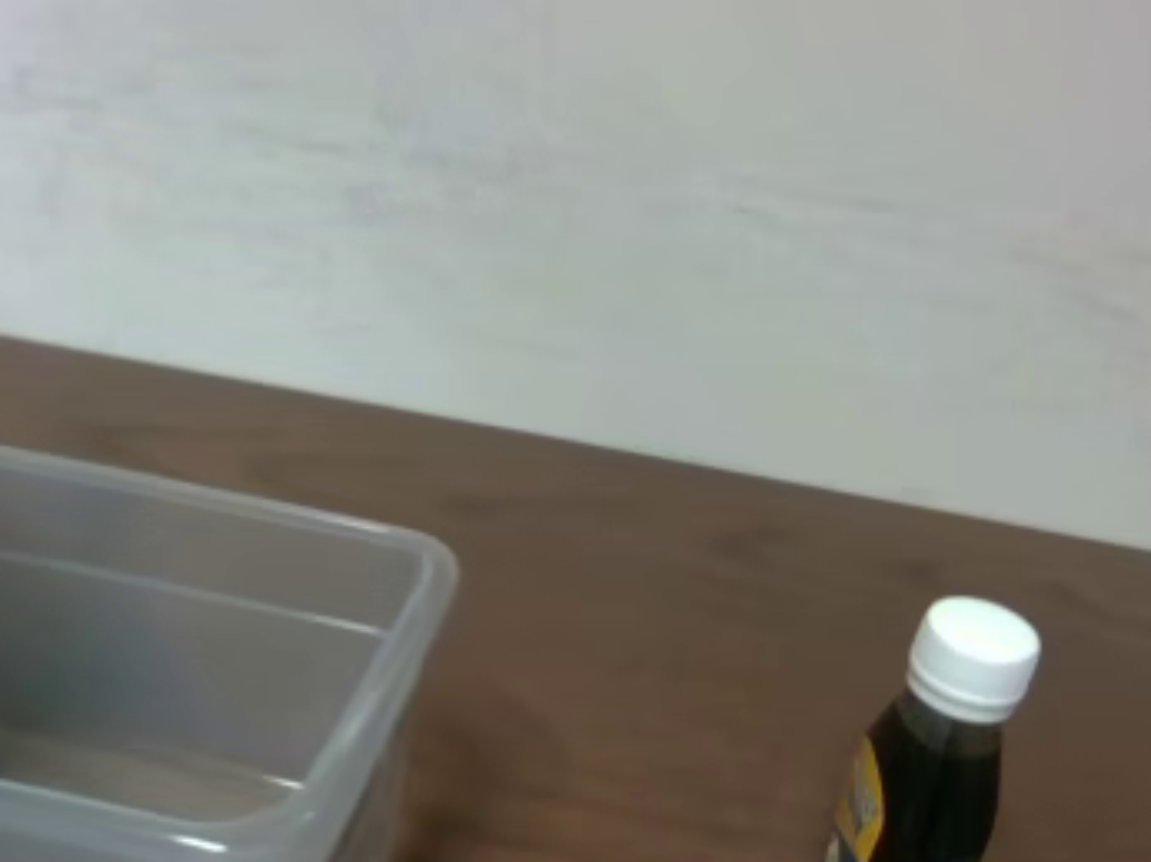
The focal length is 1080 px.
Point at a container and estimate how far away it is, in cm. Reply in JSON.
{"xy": [141, 767], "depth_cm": 35.4}
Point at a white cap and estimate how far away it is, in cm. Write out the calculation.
Pixel: (976, 647)
Edges: (954, 717), (991, 603)
Size in the image = √((991 - 954)² + (717 - 603)²) = 120 px
Physical size ≈ 3.1 cm
Depth = focal length × physical size / size in the image = 1080 × 3.1 / 120 = 27.9 cm
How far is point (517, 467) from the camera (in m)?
0.596
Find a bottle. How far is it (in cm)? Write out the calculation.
Pixel: (919, 800)
Edges: (851, 764), (993, 811)
Size in the image = √((993 - 851)² + (811 - 764)²) = 150 px
Physical size ≈ 3.9 cm
Depth = focal length × physical size / size in the image = 1080 × 3.9 / 150 = 28.1 cm
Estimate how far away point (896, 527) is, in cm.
59.0
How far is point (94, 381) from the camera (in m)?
0.617
